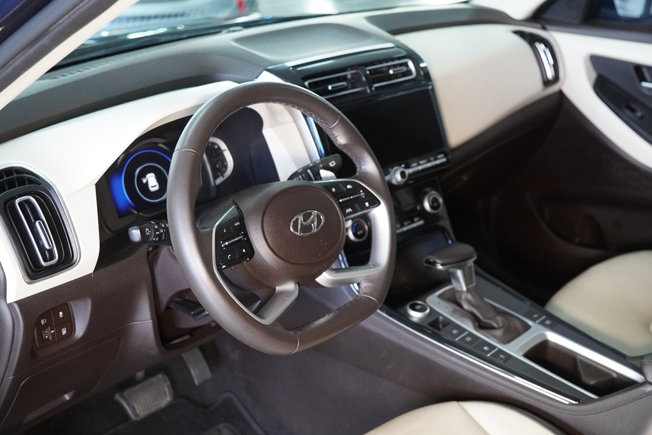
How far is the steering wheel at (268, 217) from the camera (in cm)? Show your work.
Edges: (281, 82), (281, 355)
Real size ≈ 37.1 cm
Apparent size = 355 - 82 = 273 px
Focal length ≈ 810 px
Depth = focal length · real size / apparent size = 810 · 37.1 / 273 = 110.1 cm
